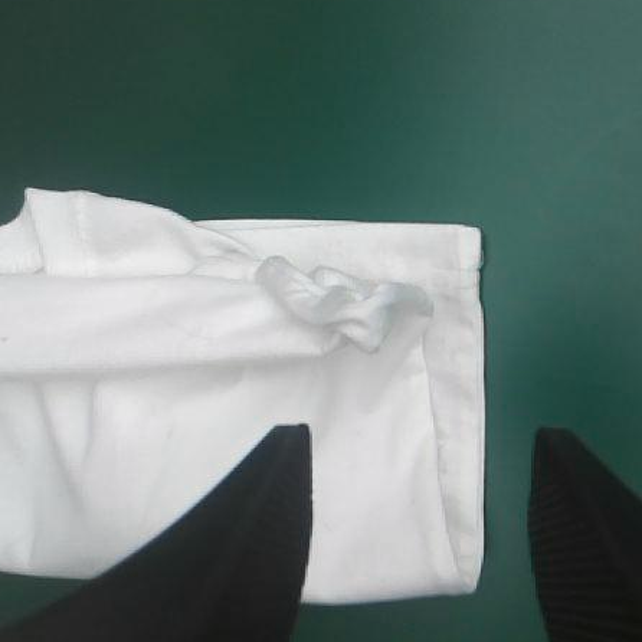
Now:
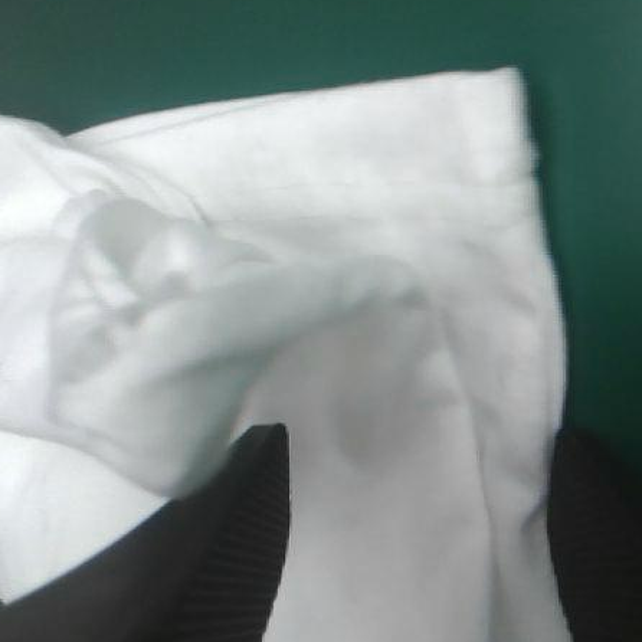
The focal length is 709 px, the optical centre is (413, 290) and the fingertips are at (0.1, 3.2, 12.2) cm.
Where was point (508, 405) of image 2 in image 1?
[455, 368]
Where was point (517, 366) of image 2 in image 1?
[462, 350]
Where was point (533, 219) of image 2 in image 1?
[477, 287]
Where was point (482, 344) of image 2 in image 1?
[442, 343]
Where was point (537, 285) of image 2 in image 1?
[476, 314]
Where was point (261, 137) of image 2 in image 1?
[341, 239]
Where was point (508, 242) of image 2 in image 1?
[468, 295]
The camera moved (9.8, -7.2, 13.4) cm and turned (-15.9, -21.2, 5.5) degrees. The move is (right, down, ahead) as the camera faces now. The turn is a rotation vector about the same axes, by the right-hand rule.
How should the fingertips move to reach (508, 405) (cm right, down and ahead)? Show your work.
In image 1: (455, 368)
Lens distortion: small
Without the rotation = (455, 368) rotated by (15.9, 21.2, -5.5) degrees = (739, 147)
Shift in y = 147 - 405 = -258 px
Pixels from centre = 147 - 290 = -143 px
Depth = (focal length * move down - pixels from centre * move ahead) / shift = (709 * (-7.2) - (-143) * 13.4) / (-258) = (-5104.8 - (-1916.2)) / (-258) = -3188.6 / (-258) = 12.4 cm
Right of the camera = (x - centre x) * depth / focal length = (508 - 413) * 12.4 / 709 = 1.7 cm
Down from the camera = (y - centre y) * depth / focal length = (405 - 290) * 12.4 / 709 = 2.0 cm
Offset = (right, down, depth) - fingertips = (1.7, 2.0, 12.4) - (0.1, 3.2, 12.2) = (1.6, -1.2, 0.2) cm
Between the fingers? maybe
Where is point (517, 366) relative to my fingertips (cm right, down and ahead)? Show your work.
In image 1: (462, 350)
Lens distortion: small
Without the rotation = (462, 350) rotated by (15.9, 21.2, -5.5) degrees = (747, 126)
Shift in y = 126 - 366 = -240 px
Pixels from centre = 126 - 290 = -164 px
Depth = (focal length * move down - pixels from centre * move ahead) / shift = (709 * (-7.2) - (-164) * 13.4) / (-240) = (-5104.8 - (-2197.6)) / (-240) = -2907.2 / (-240) = 12.1 cm
Right of the camera = (x - centre x) * depth / focal length = (517 - 413) * 12.1 / 709 = 1.8 cm
Down from the camera = (y - centre y) * depth / focal length = (366 - 290) * 12.1 / 709 = 1.3 cm
Offset = (right, down, depth) - fingertips = (1.8, 1.3, 12.1) - (0.1, 3.2, 12.2) = (1.7, -1.9, -0.1) cm
Between the fingers? no
